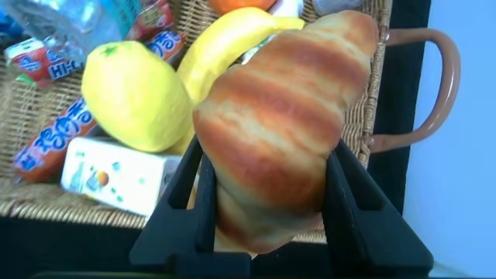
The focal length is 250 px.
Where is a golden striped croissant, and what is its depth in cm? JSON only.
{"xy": [279, 132], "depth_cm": 8.7}
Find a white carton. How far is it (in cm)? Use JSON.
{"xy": [116, 174], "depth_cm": 17.6}
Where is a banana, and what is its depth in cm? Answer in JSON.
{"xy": [225, 39], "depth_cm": 21.3}
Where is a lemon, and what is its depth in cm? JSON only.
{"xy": [135, 98], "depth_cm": 14.6}
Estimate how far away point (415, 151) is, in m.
0.34
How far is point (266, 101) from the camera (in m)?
0.09
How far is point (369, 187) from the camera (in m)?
0.08
